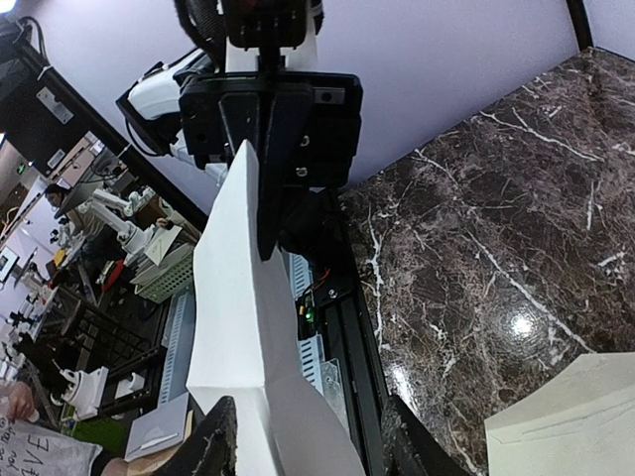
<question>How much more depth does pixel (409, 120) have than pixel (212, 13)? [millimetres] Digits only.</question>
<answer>451</answer>
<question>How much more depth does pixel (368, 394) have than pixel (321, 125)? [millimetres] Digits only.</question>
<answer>221</answer>
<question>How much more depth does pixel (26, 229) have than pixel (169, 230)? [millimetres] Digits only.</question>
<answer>2014</answer>
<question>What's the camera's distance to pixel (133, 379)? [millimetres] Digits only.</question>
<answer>705</answer>
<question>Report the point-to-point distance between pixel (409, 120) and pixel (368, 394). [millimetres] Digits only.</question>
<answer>518</answer>
